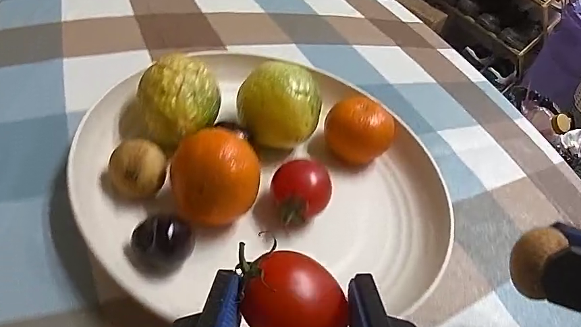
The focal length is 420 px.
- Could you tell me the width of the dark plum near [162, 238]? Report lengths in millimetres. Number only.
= 23
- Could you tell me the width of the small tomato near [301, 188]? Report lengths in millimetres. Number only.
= 30
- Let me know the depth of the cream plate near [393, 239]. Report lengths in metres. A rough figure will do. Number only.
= 0.22
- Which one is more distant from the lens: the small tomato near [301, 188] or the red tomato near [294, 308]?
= small tomato
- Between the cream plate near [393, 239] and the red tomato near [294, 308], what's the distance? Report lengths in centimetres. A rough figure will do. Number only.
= 12
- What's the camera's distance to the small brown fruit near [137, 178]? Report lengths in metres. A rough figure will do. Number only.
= 0.18
